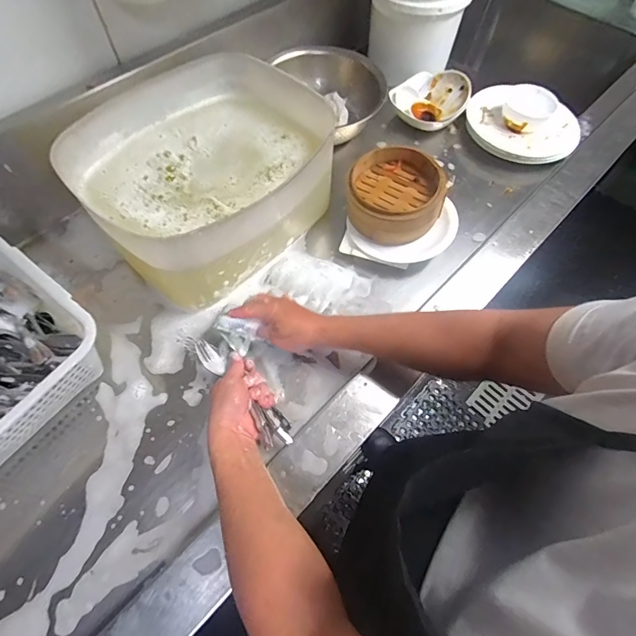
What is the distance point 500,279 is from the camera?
69.2cm

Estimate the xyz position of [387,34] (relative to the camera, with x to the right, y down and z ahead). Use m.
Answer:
(0.155, -0.636, 0.867)

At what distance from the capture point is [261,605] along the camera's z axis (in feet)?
1.03

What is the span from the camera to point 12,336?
550mm

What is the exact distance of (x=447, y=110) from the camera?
0.88 meters

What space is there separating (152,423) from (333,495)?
0.902 ft

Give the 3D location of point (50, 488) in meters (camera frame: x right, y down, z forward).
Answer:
(-0.358, 0.229, 0.518)

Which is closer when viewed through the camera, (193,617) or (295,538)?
(295,538)

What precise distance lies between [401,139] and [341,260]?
375 millimetres

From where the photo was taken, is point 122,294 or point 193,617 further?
point 122,294

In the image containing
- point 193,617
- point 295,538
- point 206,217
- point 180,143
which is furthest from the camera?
point 180,143

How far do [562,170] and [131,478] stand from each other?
3.064 feet

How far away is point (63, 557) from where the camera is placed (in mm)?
483

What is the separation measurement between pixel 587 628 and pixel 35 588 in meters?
0.58

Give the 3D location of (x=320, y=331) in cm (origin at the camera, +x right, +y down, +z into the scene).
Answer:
(0.3, 1.8, 52.7)

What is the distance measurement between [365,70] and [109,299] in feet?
2.28

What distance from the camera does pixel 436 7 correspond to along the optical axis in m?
0.76

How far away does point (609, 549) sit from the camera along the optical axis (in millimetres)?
205

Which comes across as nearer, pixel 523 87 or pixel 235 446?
pixel 235 446

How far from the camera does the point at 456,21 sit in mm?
804

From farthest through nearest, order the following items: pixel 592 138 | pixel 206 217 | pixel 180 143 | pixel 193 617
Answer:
pixel 592 138 > pixel 180 143 > pixel 206 217 > pixel 193 617

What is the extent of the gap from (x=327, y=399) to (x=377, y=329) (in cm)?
14.1

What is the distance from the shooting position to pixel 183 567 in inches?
18.00
